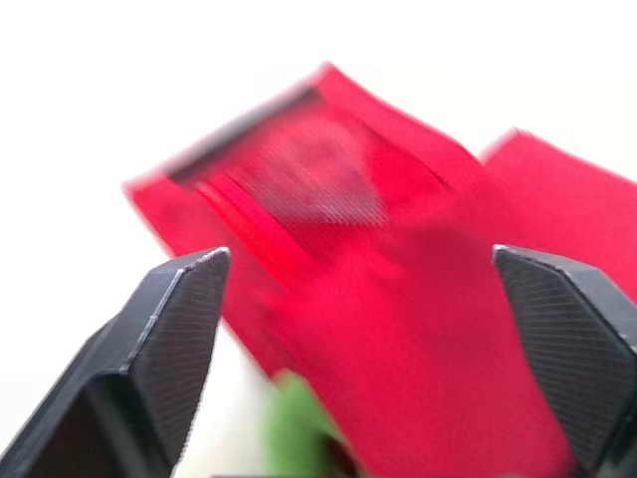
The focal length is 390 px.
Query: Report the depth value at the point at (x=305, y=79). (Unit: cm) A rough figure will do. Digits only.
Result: 30
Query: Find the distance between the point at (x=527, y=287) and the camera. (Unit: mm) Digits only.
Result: 86
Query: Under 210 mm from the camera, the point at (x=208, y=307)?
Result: Yes.
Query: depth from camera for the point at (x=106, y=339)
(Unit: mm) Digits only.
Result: 61
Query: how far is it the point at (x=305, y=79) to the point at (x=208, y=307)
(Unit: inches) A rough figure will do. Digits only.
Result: 10
